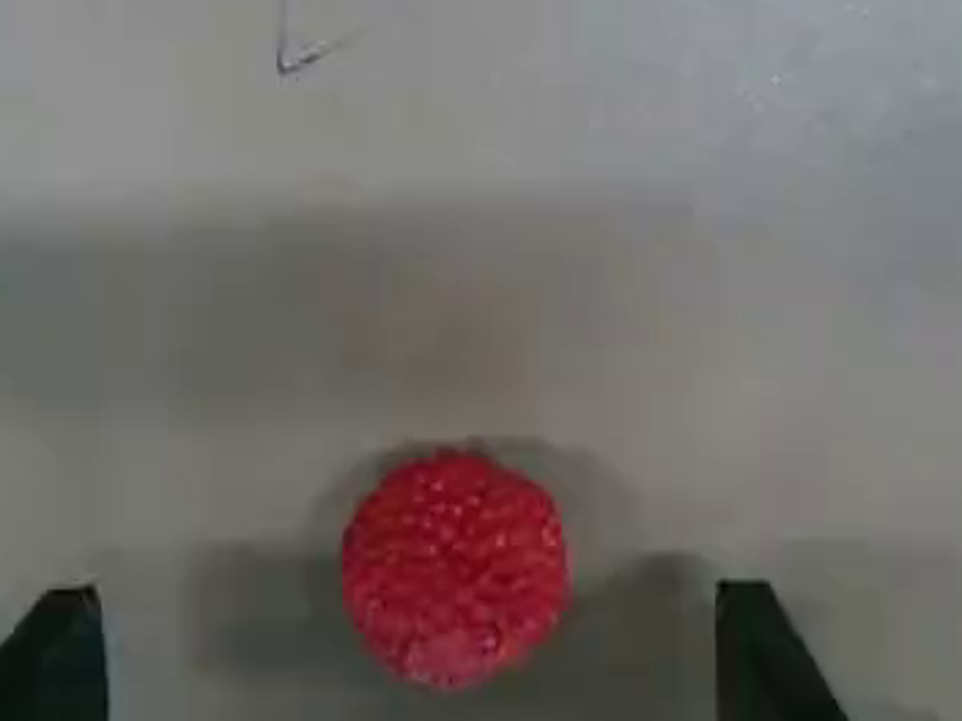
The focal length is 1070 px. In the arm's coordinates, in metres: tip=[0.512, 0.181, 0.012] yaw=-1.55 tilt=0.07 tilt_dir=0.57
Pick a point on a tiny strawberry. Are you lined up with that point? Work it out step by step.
Tiny strawberry: at (456, 563)
Where the gripper would land: (419, 593)
Error right in the image ≈ 0.006 m
Error up in the image ≈ 0.010 m
Image right, in the arm's axes = (cos(yaw), sin(yaw)) = (cos(-1.55), sin(-1.55)) = (0.021, -1.000)
Image up, in the arm's axes = (-sin(yaw), cos(yaw)) = (1.000, 0.021)
Move = error right × image right + error up × image up = 0.006 × (0.021, -1.000) + 0.010 × (1.000, 0.021) = (0.010, -0.006) m
Goal = tip + move = (0.512, 0.181) + (0.010, -0.006) = (0.522, 0.175) m
Length of the move = √(0.010² + (-0.006)²) = 0.012 m
Lined up (within 0.02 m)? 0.012 < 0.02, so yes
